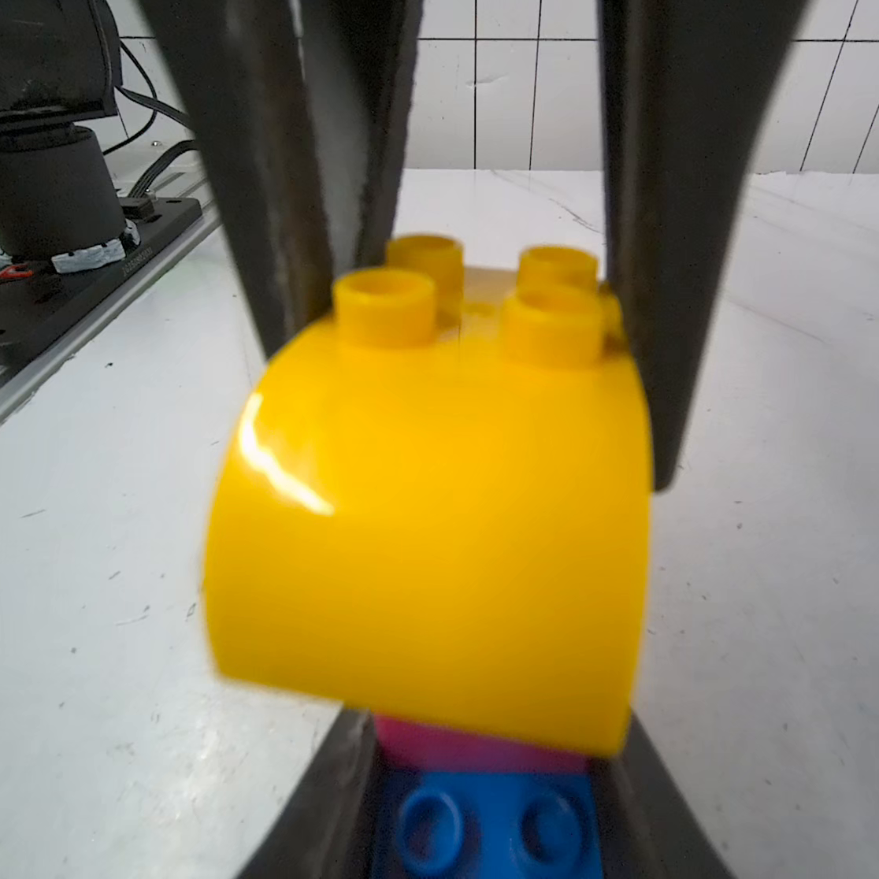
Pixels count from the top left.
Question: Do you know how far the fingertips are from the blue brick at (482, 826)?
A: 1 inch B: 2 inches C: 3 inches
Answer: A

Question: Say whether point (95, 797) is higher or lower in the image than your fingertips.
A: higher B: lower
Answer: B

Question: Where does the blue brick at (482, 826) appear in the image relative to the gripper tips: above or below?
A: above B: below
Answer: B

